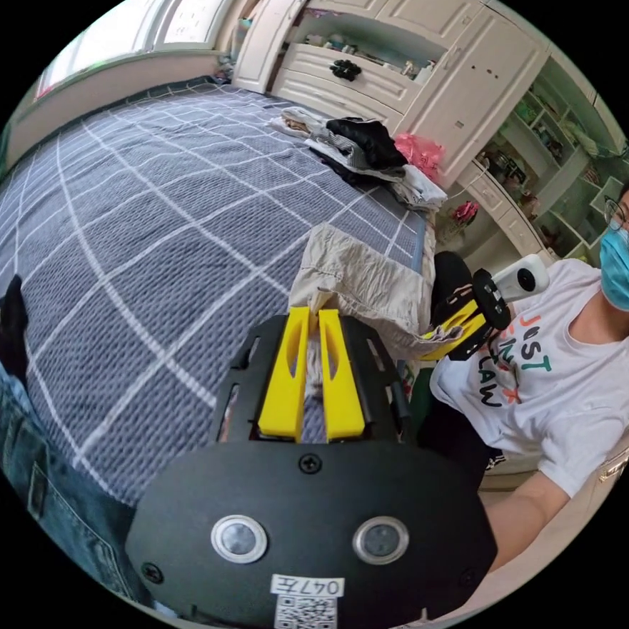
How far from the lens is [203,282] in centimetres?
24.6

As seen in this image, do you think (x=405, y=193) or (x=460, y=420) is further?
(x=405, y=193)

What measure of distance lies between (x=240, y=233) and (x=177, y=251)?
0.368 ft

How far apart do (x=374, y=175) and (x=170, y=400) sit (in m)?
0.807

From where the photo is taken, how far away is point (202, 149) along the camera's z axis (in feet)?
1.321

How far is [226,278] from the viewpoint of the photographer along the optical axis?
0.265 metres

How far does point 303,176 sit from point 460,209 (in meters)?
1.153

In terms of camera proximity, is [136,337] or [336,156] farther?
[336,156]

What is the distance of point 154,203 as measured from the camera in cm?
26.8

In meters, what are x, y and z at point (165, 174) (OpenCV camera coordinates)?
(-0.336, -0.311, 0.308)

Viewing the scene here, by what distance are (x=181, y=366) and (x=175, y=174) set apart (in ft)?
1.398

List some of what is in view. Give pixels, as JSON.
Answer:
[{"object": "bed", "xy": [146, 197]}, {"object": "white cabinets", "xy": [411, 53]}, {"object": "person", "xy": [553, 390]}, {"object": "beige pants", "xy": [358, 283]}]

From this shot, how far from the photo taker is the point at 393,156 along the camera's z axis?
531mm

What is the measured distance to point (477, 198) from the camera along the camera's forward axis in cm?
90.1

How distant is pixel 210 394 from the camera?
18.7cm

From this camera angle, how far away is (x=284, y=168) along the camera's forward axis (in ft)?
1.592

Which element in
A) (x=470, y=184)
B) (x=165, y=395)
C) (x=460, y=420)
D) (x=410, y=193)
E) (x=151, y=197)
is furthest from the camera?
(x=470, y=184)

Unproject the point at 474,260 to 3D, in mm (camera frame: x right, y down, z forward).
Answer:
(1508, -495, 1498)
